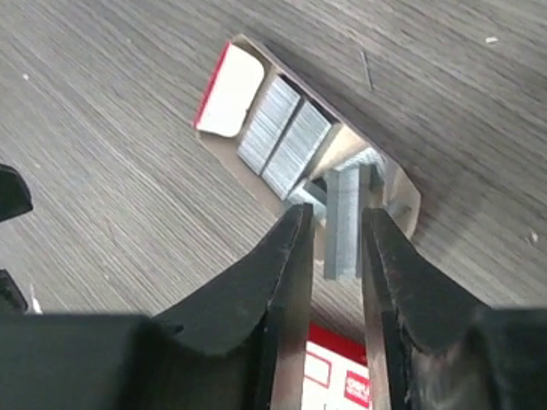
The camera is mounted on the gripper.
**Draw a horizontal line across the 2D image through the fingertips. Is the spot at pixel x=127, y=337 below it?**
Yes

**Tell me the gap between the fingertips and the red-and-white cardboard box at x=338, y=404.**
About 7 cm

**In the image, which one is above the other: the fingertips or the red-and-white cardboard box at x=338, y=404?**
The fingertips

